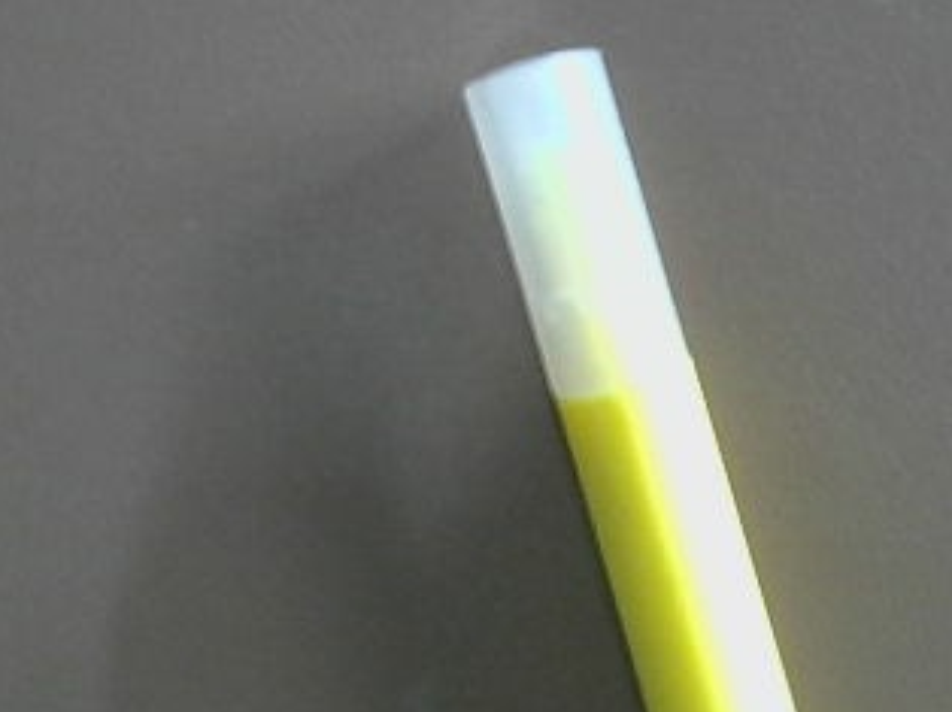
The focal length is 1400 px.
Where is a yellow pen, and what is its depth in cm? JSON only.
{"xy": [565, 183], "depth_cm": 14.7}
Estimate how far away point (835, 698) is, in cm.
16.0
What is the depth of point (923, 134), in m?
0.159
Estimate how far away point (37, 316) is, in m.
0.158
